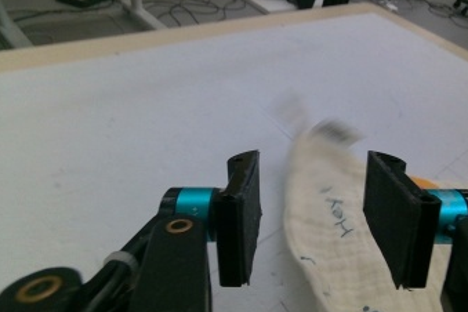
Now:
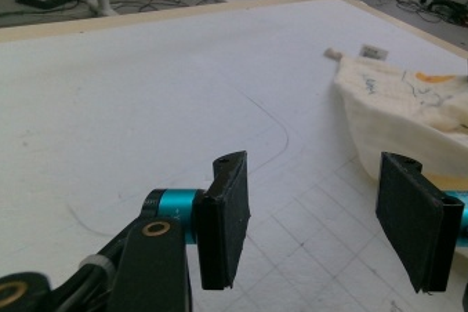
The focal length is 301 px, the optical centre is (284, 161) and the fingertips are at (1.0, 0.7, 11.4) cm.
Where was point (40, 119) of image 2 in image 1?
[73, 155]
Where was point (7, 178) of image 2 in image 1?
[38, 226]
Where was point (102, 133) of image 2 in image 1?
[134, 172]
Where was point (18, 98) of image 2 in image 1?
[52, 130]
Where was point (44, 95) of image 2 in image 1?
[77, 127]
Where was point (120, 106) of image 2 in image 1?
[153, 141]
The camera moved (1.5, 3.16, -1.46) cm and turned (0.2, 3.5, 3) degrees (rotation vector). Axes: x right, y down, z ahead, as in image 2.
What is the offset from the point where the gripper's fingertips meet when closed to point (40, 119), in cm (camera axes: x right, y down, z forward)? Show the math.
In image 1: (73, 155)
Lens distortion: small
Without the rotation = (73, 155) rotated by (-0.2, -3.5, -3) degrees = (44, 168)
Parallax in y = 168 - 119 = 49 px
Pixels from centre = 168 - 161 = 7 px
Depth = (focal length * move down - pixels from centre * move ahead) / parallax = (301 * 3.16 - 7 * (-1.46)) / 49 = (951.16 - (-10.22)) / 49 = 961.38 / 49 = 19.6 cm
Right of the camera: about -16.1 cm
Down from the camera: about -2.8 cm
From the fingertips = (right, down, depth) - fingertips = (-16.1, -2.8, 19.6) - (1.0, 0.7, 11.4) = (-17.1, -3.5, 8.2) cm
Between the fingers? no
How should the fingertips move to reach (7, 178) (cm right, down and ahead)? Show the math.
In image 1: (38, 226)
Lens distortion: small
Without the rotation = (38, 226) rotated by (-0.2, -3.5, -3) degrees = (10, 245)
Parallax in y = 245 - 178 = 67 px
Pixels from centre = 245 - 161 = 84 px
Depth = (focal length * move down - pixels from centre * move ahead) / parallax = (301 * 3.16 - 84 * (-1.46)) / 67 = (951.16 - (-122.64)) / 67 = 1073.8 / 67 = 16.0 cm
Right of the camera: about -14.9 cm
Down from the camera: about 0.9 cm
From the fingertips = (right, down, depth) - fingertips = (-14.9, 0.9, 16.0) - (1.0, 0.7, 11.4) = (-15.9, 0.2, 4.6) cm
Between the fingers? no
